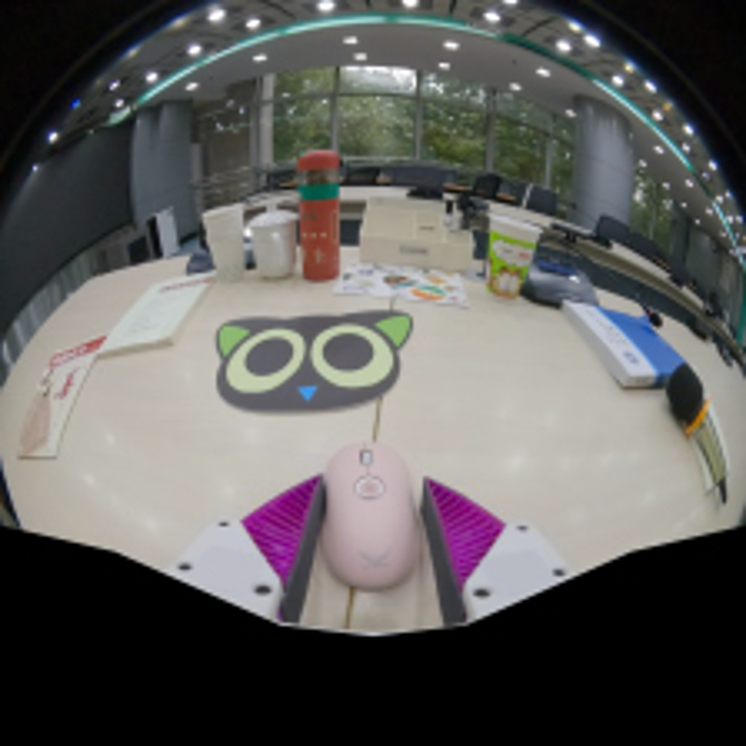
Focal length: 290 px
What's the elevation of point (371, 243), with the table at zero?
Its height is 4.1 centimetres.
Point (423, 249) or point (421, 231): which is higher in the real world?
It's point (421, 231).
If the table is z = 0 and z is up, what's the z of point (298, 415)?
It's 0.0 centimetres up.
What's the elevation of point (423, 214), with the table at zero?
It's 9.0 centimetres up.
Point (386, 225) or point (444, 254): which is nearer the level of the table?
It's point (444, 254).
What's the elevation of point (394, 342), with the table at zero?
It's 0.0 centimetres up.
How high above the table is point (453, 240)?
It's 5.4 centimetres up.
